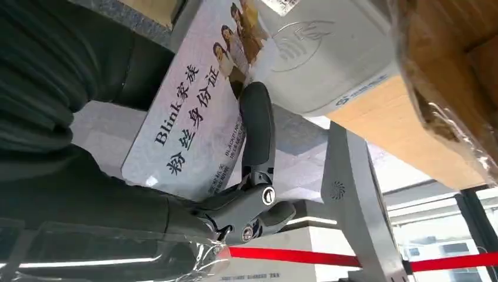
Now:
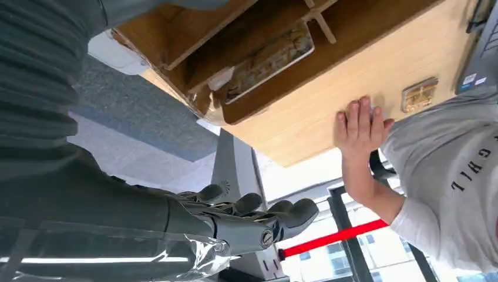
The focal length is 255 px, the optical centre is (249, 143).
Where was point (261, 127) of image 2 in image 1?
[448, 152]
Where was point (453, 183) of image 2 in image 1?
out of view
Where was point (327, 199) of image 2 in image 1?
[455, 196]
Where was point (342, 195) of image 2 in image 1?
[477, 193]
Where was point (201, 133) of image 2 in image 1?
[306, 127]
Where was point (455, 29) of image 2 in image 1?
out of view
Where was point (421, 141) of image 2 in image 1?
out of view
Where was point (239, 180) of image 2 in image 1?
[355, 181]
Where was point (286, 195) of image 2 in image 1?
[397, 189]
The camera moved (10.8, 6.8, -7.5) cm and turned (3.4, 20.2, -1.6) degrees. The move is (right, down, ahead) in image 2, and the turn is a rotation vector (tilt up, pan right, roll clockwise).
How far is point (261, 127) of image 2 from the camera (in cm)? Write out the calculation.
In image 1: (448, 152)
Lens distortion: small
Without the rotation = (448, 152) rotated by (-3.4, -20.2, 1.6) degrees = (331, 168)
Disparity in x = 331 − 261 = 70 px
Pixels from centre = 331 − 249 = 82 px
Depth = (focal length × move right − pixels from centre × move ahead) / disparity = (255 × 10.8 − 82 × (-7.5)) / 70 = (2754 − (-615)) / 70 = 3369 / 70 = 48.1 cm
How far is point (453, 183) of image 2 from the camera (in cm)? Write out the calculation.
In image 1: out of view, so can't triangulate
Depth by eye ≈ 70.9 cm
